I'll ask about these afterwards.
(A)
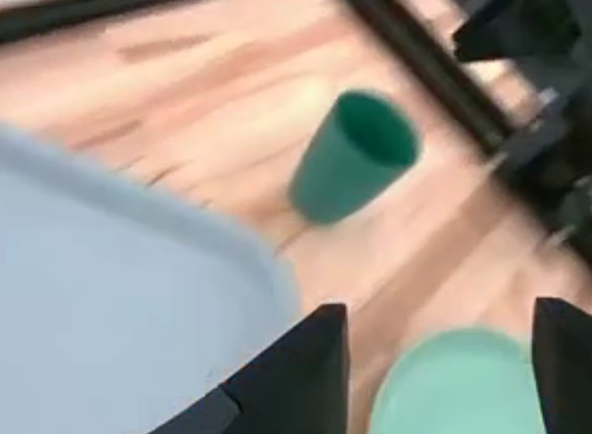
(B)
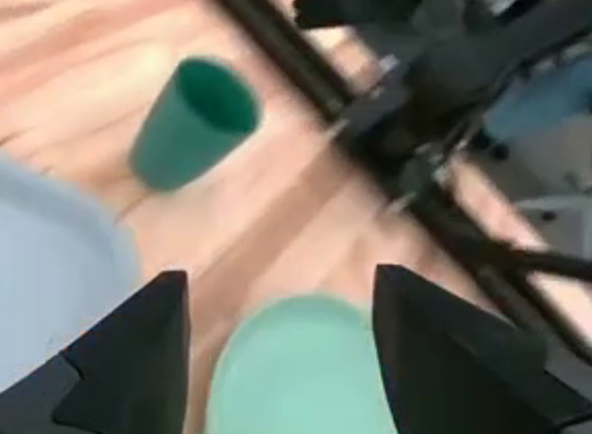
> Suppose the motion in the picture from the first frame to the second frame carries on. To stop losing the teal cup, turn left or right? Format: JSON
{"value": "left"}
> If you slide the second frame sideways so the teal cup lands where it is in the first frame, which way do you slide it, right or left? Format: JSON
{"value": "right"}
